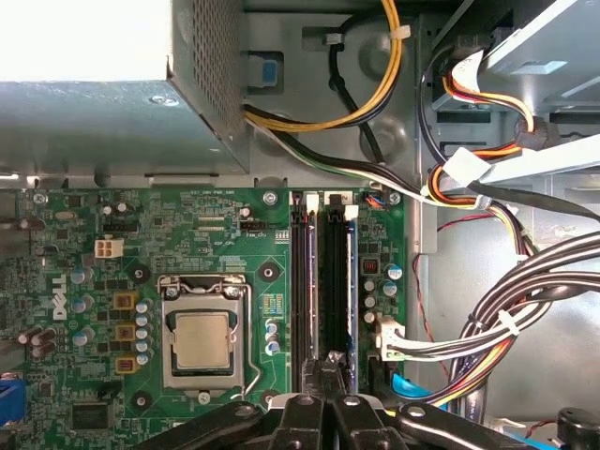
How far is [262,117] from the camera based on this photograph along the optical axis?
199 millimetres

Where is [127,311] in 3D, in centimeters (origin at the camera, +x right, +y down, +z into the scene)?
(-9.9, 4.7, 21.4)

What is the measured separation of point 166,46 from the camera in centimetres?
7.4

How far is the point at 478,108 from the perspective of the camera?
22.3 cm

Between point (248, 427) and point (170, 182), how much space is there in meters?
0.16

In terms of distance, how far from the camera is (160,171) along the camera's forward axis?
0.21m

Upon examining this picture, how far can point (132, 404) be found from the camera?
0.707 ft

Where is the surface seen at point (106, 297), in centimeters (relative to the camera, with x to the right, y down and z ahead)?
(-11.2, 3.9, 21.5)

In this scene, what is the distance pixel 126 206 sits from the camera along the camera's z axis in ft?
0.68

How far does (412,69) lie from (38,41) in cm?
20.7

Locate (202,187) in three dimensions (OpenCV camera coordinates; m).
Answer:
(-0.056, -0.025, 0.217)

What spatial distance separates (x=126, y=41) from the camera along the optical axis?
0.243ft

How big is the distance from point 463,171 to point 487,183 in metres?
0.01

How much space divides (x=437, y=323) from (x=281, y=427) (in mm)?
176

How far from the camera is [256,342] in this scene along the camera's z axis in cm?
21.7

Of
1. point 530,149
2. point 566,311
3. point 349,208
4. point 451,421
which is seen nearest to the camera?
point 451,421

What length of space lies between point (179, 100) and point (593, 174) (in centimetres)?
19.9

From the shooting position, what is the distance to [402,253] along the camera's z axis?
0.22 meters

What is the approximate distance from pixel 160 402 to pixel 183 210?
0.373 ft

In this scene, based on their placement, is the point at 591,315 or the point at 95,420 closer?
the point at 95,420

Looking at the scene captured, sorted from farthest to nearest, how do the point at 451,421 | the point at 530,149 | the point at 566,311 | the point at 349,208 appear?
the point at 566,311 > the point at 349,208 > the point at 530,149 > the point at 451,421

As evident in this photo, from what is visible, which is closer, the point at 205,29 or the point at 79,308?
the point at 205,29

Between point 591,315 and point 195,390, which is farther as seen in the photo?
point 591,315
